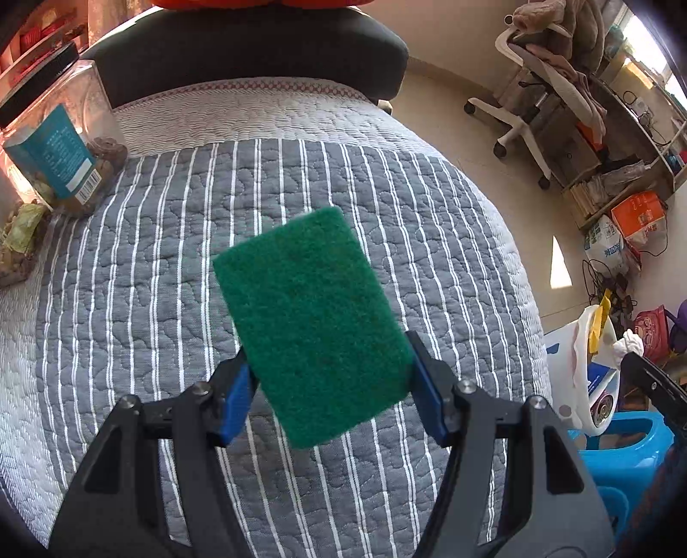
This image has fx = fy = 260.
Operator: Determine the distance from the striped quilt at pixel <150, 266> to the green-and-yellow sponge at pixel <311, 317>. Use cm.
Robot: Close to 15.5 centimeters.
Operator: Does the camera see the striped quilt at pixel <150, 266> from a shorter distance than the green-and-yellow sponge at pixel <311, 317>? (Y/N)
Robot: N
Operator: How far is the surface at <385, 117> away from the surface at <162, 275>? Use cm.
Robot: Roughly 31.5 centimeters.
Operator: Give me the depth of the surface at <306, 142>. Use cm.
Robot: Looks like 24.4 centimeters.
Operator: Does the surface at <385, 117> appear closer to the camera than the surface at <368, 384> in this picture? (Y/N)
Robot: N
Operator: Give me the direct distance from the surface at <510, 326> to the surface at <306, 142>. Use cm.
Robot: Roughly 28.0 centimeters.
